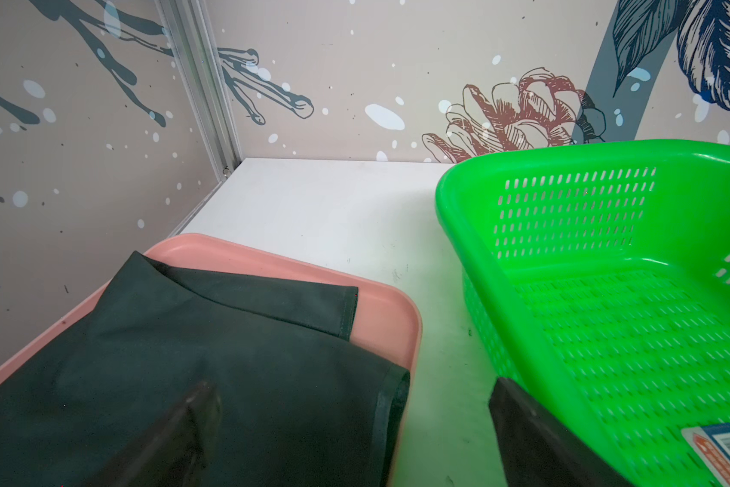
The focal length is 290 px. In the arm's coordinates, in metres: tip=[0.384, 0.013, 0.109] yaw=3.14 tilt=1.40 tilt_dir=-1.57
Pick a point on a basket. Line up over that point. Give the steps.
Basket: pixel (614, 242)
Going straight down, the gripper lands at: (359, 476)
Error right in the image ~ 0.231 m
Error up in the image ~ 0.153 m
Image right, in the arm's axes = (cos(yaw), sin(yaw)) = (cos(3.14), sin(3.14)) = (-1.000, 0.002)
Image up, in the arm's axes = (-sin(yaw), cos(yaw)) = (-0.002, -1.000)
Move = error right * image right + error up * image up = 0.231 * (-1.000, 0.002) + 0.153 * (-0.002, -1.000) = (-0.231, -0.153) m
Target = tip + move = (0.384, 0.013) + (-0.231, -0.153) = (0.153, -0.140) m
Length of the move = sqrt((-0.231)**2 + (-0.153)**2) = 0.277 m
Already lined up (within 0.02 m)? 0.277 >= 0.02, so no
